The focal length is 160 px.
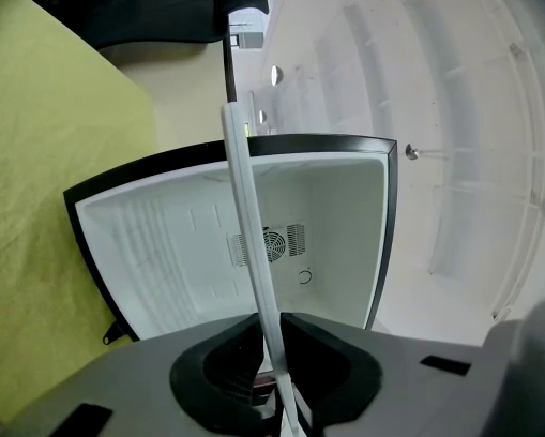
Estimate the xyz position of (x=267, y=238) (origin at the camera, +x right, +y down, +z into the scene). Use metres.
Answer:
(-0.014, 0.050, 0.407)

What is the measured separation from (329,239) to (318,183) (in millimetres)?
140

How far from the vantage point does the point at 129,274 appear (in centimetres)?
20.2

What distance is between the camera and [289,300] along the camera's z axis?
43.7 centimetres

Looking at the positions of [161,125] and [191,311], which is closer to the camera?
[191,311]

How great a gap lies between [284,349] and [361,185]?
0.260 meters

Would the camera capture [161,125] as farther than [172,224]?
Yes

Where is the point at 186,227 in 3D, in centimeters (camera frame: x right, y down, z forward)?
(-20.8, 2.0, 36.5)

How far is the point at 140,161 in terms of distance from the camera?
138 mm

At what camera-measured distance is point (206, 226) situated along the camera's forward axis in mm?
377

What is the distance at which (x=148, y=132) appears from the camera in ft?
1.324

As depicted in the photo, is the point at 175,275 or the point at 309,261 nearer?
the point at 175,275

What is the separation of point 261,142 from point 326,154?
0.244 feet

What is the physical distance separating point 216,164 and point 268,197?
0.239 m

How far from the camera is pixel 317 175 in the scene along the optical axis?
37.0 cm

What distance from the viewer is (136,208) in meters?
0.235

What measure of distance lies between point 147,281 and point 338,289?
0.419 meters

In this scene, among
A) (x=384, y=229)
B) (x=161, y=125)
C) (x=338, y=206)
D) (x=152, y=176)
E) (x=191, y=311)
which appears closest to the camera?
(x=152, y=176)

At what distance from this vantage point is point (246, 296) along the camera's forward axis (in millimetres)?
442

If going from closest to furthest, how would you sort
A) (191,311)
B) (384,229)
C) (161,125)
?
(384,229), (191,311), (161,125)

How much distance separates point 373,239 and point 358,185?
0.310 ft

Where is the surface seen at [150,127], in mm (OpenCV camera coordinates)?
(-388, -299, 416)

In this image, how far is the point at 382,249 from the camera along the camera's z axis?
0.753 ft
